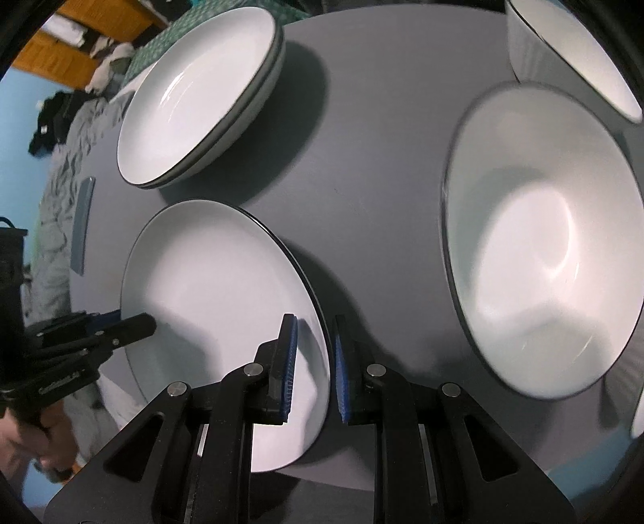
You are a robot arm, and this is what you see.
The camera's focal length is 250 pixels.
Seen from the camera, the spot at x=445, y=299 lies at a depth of 11.2 cm.
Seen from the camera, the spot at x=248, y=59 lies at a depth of 14.0 cm.
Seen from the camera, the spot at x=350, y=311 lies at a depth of 12.9 cm.
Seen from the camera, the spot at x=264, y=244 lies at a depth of 12.3 cm.
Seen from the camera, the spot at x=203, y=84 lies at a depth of 15.9 cm.
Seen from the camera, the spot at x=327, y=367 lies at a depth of 10.6 cm.
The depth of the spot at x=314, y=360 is 11.3 cm.
